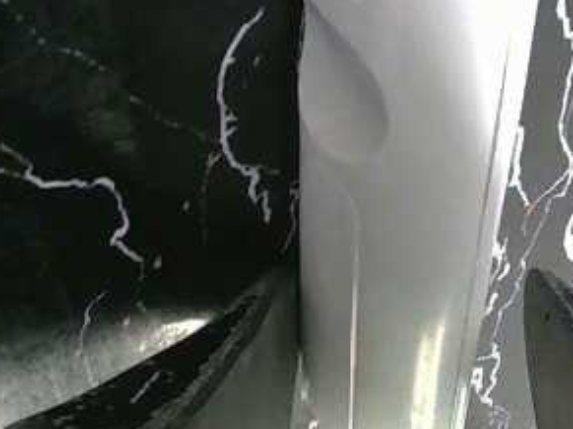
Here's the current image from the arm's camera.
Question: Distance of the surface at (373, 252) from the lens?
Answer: 12.3 cm

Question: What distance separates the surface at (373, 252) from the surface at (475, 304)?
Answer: 2.2 cm

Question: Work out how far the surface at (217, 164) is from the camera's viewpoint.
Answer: 12.9 cm

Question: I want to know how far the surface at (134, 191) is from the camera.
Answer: 12.2 cm

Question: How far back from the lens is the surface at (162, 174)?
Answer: 12.3 cm

